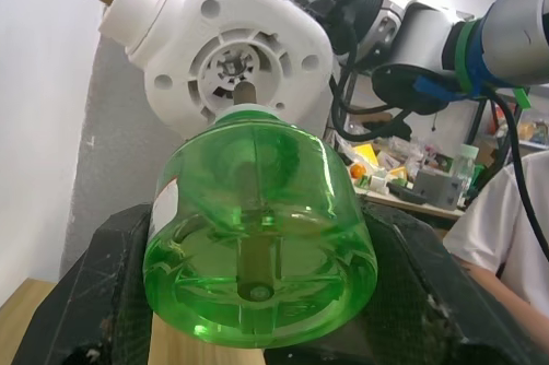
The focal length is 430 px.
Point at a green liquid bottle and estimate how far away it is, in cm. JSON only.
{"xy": [260, 258], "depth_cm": 7.2}
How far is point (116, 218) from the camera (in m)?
0.09
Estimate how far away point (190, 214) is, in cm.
7.1
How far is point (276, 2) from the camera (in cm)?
12.5
